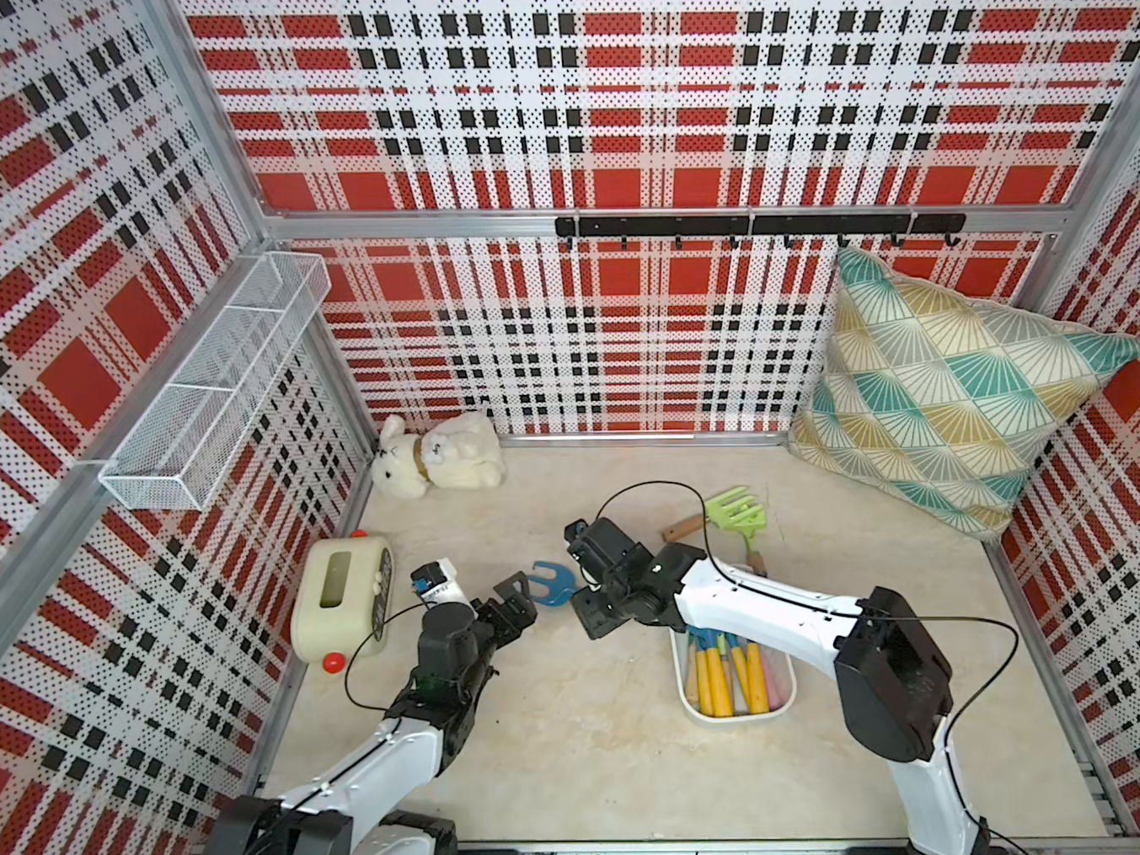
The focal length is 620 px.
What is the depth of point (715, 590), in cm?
60.7
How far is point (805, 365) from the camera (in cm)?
117.8
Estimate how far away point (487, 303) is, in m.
1.053
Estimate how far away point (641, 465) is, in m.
1.247
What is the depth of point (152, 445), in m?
0.682
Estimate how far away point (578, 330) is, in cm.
110.4
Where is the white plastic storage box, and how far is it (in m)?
(723, 678), 0.874 m
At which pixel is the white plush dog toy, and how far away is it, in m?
(465, 451), 1.067 m
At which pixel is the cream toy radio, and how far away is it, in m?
(341, 608), 0.888 m
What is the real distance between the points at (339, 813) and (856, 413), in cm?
89.6
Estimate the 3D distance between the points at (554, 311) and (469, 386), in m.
0.249
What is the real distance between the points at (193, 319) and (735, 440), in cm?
94.2
